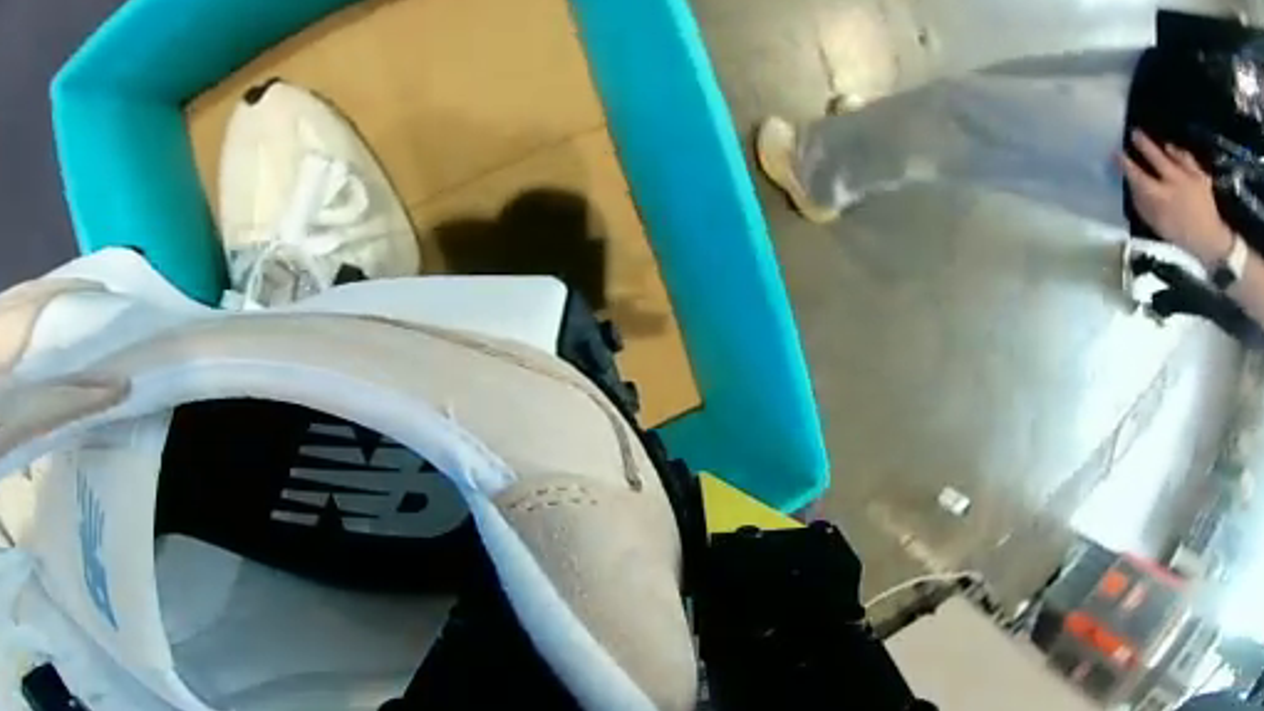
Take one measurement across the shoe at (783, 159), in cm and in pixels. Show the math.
Physical span ≈ 27.2 cm
Edges: (763, 123), (817, 221)
Span in the image = sqrt((817 - 763)^2 + (221 - 123)^2) = 112 px
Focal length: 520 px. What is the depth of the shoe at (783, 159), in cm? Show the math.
Depth = focal length * physical span / span in the image = 520 * 27.2 / 112 = 126.3 cm
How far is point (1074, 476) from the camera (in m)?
2.15
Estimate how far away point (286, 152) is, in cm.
21.4
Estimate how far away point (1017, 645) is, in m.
1.36
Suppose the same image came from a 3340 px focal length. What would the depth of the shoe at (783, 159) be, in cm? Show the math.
Depth = focal length * physical span / span in the image = 3340 * 27.2 / 112 = 811.1 cm
